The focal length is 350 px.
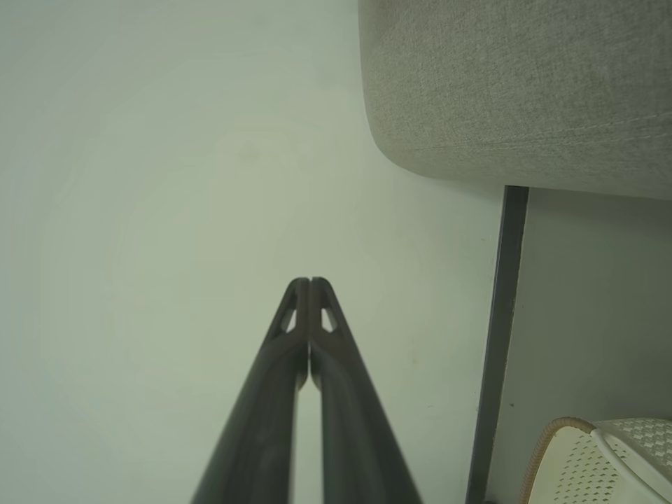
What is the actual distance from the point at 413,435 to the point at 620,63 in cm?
78.1

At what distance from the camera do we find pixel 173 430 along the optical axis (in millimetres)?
632

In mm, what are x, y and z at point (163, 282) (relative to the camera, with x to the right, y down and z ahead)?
(-294, 51, 565)

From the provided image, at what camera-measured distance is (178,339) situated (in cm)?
59.3

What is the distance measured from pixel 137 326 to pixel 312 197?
0.381 m

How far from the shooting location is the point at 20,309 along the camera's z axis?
20.69 inches

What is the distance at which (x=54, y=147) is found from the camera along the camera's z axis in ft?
1.588

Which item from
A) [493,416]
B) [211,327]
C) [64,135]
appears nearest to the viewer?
[64,135]

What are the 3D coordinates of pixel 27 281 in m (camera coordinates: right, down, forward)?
(-0.501, 0.047, 0.518)

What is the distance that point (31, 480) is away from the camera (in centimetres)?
59.8

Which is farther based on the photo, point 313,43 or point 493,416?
point 493,416

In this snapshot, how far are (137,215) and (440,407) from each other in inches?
28.03

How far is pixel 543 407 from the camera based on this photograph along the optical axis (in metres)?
0.611

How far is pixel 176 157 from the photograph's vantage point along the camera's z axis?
526 millimetres

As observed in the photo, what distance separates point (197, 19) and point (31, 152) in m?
0.310

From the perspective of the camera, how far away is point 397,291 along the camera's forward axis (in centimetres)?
65.2

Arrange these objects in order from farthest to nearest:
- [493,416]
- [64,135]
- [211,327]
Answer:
[493,416] → [211,327] → [64,135]

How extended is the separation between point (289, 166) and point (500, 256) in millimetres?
437

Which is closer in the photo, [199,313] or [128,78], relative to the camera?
[128,78]

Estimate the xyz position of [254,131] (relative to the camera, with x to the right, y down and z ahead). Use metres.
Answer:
(-0.127, -0.188, 0.540)

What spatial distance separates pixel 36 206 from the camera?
1.629 feet

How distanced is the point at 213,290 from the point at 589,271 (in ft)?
1.999
